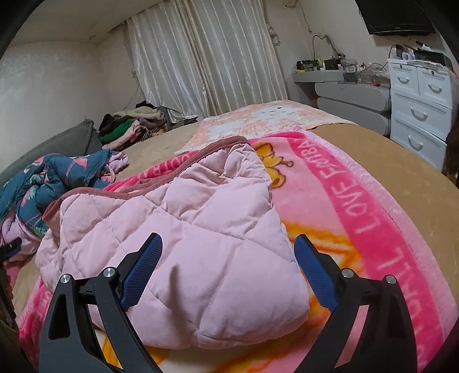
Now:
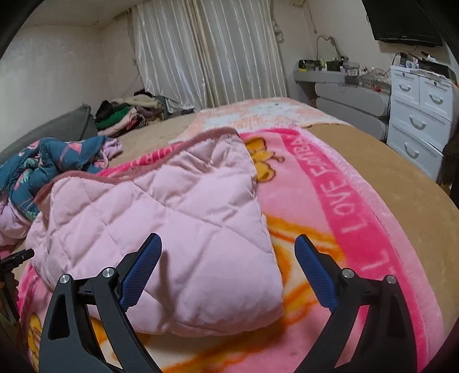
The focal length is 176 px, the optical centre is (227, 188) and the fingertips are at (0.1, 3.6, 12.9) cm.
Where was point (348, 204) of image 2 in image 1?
[360, 204]
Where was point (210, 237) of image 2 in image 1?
[233, 251]
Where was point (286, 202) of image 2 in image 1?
[299, 206]
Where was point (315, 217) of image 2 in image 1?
[329, 220]
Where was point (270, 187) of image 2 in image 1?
[281, 193]
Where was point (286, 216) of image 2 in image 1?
[301, 221]
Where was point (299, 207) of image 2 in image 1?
[312, 211]
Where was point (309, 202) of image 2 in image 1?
[322, 205]
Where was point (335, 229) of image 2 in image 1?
[350, 230]
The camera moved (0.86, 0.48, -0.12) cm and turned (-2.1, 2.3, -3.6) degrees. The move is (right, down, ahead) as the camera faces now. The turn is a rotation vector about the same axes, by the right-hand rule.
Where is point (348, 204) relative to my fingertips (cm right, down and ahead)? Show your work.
In image 1: (360, 204)
Lens distortion: too large to triangulate
Depth by eye ~ 23.9 cm
Right of the camera ~ 19.7 cm
Down from the camera ~ 2.6 cm
Offset = (right, down, depth) - fingertips = (19.7, 2.6, 23.9) - (0.1, 3.6, 12.9) = (19.6, -1.0, 11.0) cm
Would the fingertips close on that exact spot? no
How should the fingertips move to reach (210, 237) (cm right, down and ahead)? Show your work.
In image 1: (233, 251)
Lens distortion: small
With the camera's turn undone = (233, 251) rotated by (2.1, -2.3, 3.6) degrees = (222, 244)
Disparity in x = 222 - 210 = 12 px
Pixels from centre = 222 - 227 = -5 px
Depth = (focal length * move right - pixels from centre * move ahead) / disparity = (176 * 0.86 - (-5) * (-0.12)) / 12 = (151.36 - 0.6) / 12 = 150.76 / 12 = 12.6 cm
Right of the camera ~ -1.3 cm
Down from the camera ~ 3.6 cm
Offset = (right, down, depth) - fingertips = (-1.3, 3.6, 12.6) - (0.1, 3.6, 12.9) = (-1.4, 0.0, -0.3) cm
Would the fingertips close on that exact spot? yes
